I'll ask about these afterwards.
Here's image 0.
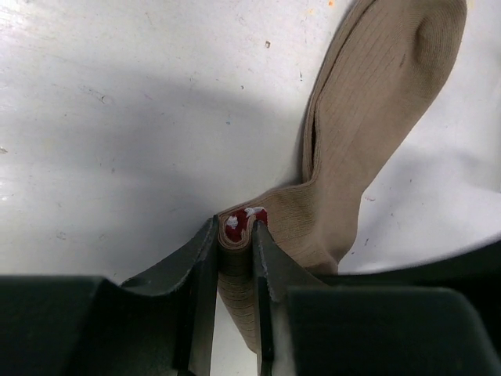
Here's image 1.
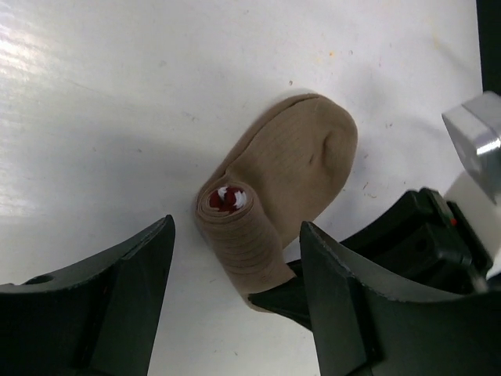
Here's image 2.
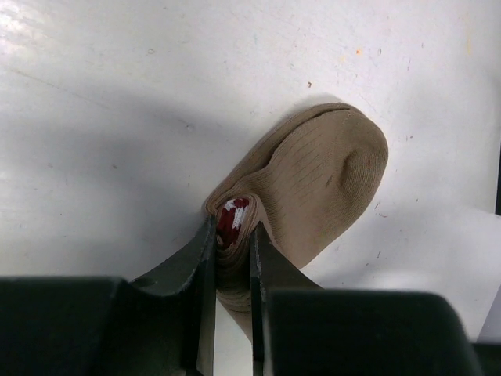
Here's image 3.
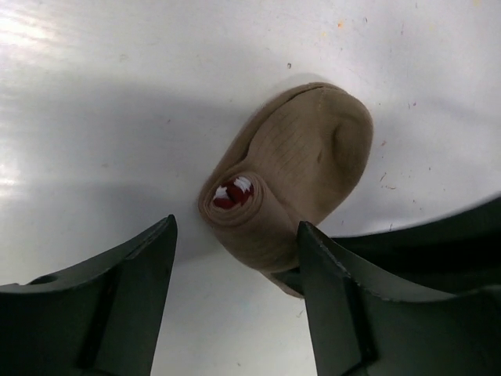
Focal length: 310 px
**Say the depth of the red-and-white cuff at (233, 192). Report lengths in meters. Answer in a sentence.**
Along the camera's viewing axis, the red-and-white cuff at (233, 192) is 0.15 m out.

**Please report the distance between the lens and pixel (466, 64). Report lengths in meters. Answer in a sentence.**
Pixel (466, 64) has a depth from the camera of 0.25 m.

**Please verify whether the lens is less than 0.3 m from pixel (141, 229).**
yes

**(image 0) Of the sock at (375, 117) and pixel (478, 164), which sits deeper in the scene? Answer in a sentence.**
Of the sock at (375, 117) and pixel (478, 164), the one farther from the camera is pixel (478, 164).

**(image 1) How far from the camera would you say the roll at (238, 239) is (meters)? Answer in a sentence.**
The roll at (238, 239) is at a depth of 0.17 m.

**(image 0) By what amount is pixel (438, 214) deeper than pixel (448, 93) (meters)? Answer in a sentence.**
Along the optical axis, pixel (438, 214) is offset behind pixel (448, 93) by 0.06 m.

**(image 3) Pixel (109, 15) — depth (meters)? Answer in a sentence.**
The z-distance from the camera to pixel (109, 15) is 0.12 m.

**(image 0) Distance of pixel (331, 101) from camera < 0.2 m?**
yes

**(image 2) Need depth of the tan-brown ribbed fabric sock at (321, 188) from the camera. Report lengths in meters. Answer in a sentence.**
The tan-brown ribbed fabric sock at (321, 188) is at a depth of 0.18 m.

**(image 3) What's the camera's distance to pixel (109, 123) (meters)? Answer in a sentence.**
The camera is separated from pixel (109, 123) by 0.14 m.

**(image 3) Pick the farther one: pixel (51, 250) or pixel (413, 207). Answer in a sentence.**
Of pixel (51, 250) and pixel (413, 207), the camera is farther from pixel (413, 207).

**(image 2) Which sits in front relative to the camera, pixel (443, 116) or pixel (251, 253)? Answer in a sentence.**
Of the two, pixel (443, 116) and pixel (251, 253), the one nearest the camera is pixel (251, 253).

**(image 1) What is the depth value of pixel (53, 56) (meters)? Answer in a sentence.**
Pixel (53, 56) lies at roughly 0.14 m from the camera.

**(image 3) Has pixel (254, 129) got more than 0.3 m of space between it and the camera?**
no

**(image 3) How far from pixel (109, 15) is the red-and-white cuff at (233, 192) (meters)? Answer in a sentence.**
Measured in 3D, the distance from the red-and-white cuff at (233, 192) to pixel (109, 15) is 0.09 m.

